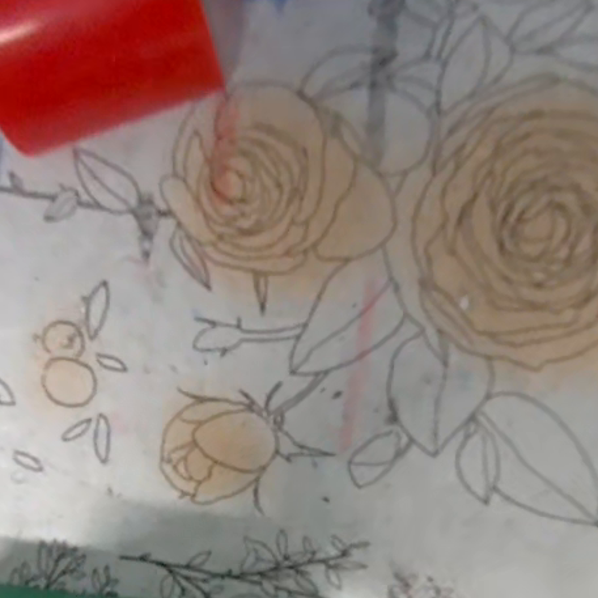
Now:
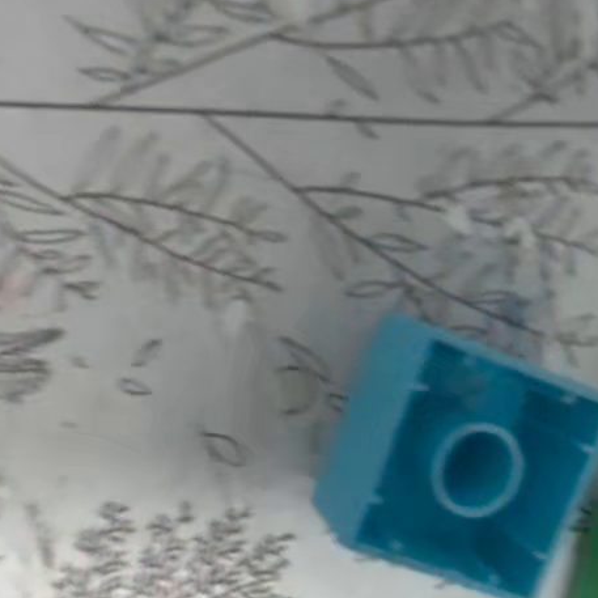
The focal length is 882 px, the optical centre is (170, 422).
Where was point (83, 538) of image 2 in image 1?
out of view
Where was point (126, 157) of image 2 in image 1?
out of view
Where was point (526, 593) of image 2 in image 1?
out of view
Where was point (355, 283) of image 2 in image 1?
out of view
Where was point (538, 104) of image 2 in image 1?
out of view
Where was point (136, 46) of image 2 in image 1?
out of view
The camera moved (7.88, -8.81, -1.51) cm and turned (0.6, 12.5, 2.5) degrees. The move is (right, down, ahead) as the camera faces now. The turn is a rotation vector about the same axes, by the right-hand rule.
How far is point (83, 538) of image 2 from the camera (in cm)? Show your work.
Same point in image 1: out of view, so can't triangulate
Depth ≈ 14.6 cm
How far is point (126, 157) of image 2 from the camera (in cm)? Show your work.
Same point in image 1: out of view, so can't triangulate
Depth ≈ 13.3 cm
